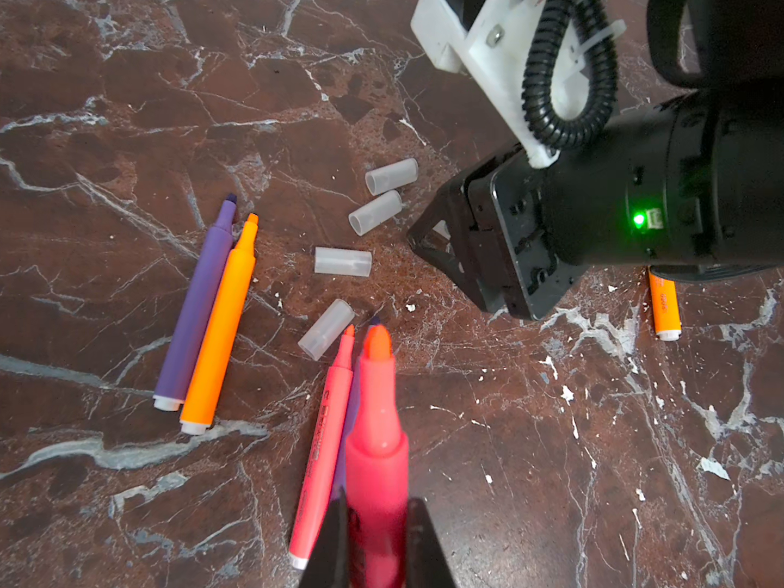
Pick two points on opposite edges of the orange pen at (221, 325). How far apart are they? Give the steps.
Real size ≈ 12.2 cm
Opposite edges: (192, 434), (251, 214)
Apparent size = √((251 − 192)² + (434 − 214)²) = 228 px
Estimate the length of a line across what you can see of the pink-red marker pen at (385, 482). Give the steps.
Real size ≈ 1.2 cm
Opposite edges: (347, 482), (407, 482)
Apparent size = 407 − 347 = 60 px
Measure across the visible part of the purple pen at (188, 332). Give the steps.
Real size ≈ 12.3 cm
Opposite edges: (165, 410), (231, 194)
Apparent size = √((231 − 165)² + (410 − 194)²) = 226 px
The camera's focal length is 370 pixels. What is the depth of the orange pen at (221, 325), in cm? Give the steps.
Distance from the camera = focal length × real size ÷ apparent size = 370 × 12.2 ÷ 228 = 19.8 cm
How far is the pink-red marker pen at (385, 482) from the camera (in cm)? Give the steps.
Distance from the camera = focal length × real size ÷ apparent size = 370 × 1.2 ÷ 60 = 7.4 cm
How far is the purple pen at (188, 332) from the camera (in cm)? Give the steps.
Distance from the camera = focal length × real size ÷ apparent size = 370 × 12.3 ÷ 226 = 20.1 cm
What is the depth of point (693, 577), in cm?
25.2
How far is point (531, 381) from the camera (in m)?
0.257
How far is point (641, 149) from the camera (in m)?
0.126
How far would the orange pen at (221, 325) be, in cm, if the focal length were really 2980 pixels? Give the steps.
Distance from the camera = focal length × real size ÷ apparent size = 2980 × 12.2 ÷ 228 = 159.5 cm
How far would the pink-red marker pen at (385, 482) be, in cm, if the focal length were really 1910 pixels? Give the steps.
Distance from the camera = focal length × real size ÷ apparent size = 1910 × 1.2 ÷ 60 = 38.2 cm
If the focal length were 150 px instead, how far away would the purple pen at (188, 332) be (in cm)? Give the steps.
Distance from the camera = focal length × real size ÷ apparent size = 150 × 12.3 ÷ 226 = 8.2 cm
